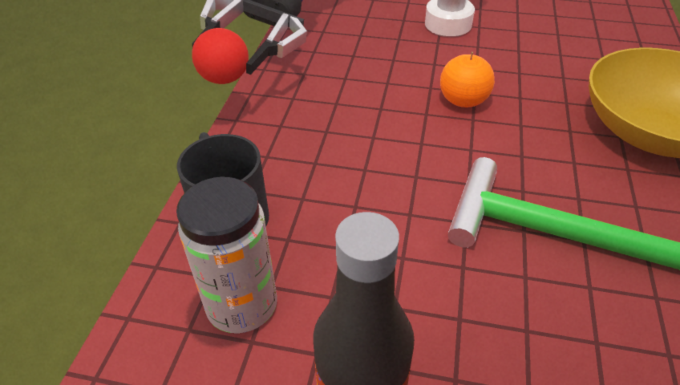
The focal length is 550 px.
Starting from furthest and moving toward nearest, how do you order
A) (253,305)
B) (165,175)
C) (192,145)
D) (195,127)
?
(195,127) → (165,175) → (192,145) → (253,305)

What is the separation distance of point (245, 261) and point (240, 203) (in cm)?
4.5

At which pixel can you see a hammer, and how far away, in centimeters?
(548, 221), 54.5 centimeters

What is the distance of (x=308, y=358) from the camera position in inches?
18.44

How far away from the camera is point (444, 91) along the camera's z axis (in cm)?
69.3

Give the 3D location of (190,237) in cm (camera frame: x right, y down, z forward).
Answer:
(-10.8, 3.2, 40.0)

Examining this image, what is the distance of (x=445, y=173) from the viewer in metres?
0.625

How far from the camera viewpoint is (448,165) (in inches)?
24.98

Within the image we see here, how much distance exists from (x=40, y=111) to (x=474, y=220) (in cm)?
170.5

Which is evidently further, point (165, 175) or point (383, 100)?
point (165, 175)

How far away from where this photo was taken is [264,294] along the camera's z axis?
463 millimetres

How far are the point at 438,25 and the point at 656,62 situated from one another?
0.965 ft

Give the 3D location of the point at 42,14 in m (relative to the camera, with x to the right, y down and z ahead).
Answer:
(-1.212, -0.725, 2.260)

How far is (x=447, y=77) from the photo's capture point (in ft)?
2.235

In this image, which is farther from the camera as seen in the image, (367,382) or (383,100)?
(383,100)

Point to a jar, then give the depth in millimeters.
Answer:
(228, 253), 403 millimeters

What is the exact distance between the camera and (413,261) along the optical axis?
0.540 meters

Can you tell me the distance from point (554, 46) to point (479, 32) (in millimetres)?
110

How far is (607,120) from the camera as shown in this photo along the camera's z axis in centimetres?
62.6
